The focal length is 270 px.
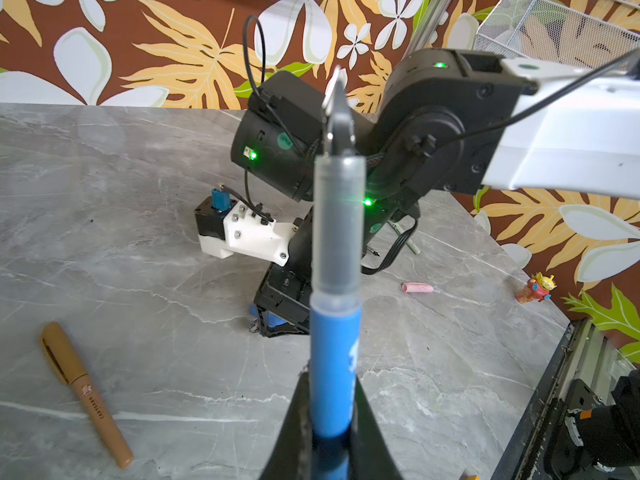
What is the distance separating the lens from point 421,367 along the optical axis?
37.5 centimetres

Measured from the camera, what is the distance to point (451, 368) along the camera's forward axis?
0.39 m

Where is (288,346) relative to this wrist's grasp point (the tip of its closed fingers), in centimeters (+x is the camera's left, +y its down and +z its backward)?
(4.0, 7.0, -23.3)

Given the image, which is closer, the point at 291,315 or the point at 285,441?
the point at 285,441

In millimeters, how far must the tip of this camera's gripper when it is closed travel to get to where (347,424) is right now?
26

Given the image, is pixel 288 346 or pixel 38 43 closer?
pixel 288 346

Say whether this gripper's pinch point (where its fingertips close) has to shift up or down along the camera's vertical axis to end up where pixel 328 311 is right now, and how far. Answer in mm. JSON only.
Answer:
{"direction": "up", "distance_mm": 36}

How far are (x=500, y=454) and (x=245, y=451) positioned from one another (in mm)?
321

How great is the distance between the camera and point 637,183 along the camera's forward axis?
0.14 metres

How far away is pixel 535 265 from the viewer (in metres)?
0.65

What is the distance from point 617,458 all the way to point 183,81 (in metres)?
0.83

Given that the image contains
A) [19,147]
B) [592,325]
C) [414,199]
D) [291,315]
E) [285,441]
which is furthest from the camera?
[592,325]

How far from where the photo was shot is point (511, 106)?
0.424 ft

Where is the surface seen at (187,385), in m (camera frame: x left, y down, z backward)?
(0.130, 0.134, -0.271)

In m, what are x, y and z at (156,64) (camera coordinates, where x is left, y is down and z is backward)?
(0.271, -0.273, -0.452)

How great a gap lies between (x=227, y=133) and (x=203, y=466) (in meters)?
0.48

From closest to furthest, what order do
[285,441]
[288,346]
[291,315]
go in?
[285,441] → [291,315] → [288,346]

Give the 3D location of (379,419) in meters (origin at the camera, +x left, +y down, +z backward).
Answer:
(-0.070, 0.197, -0.315)

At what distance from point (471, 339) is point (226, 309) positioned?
0.39 metres

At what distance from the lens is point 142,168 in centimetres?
40.4

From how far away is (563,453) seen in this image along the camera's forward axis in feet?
1.18

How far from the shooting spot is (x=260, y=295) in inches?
9.26

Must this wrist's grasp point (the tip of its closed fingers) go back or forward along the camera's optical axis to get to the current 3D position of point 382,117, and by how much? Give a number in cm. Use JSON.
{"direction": "forward", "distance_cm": 5.7}

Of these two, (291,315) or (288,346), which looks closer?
(291,315)

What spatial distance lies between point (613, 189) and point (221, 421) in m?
0.34

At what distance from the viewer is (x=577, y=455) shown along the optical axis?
0.36 meters

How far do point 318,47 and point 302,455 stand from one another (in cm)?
68.3
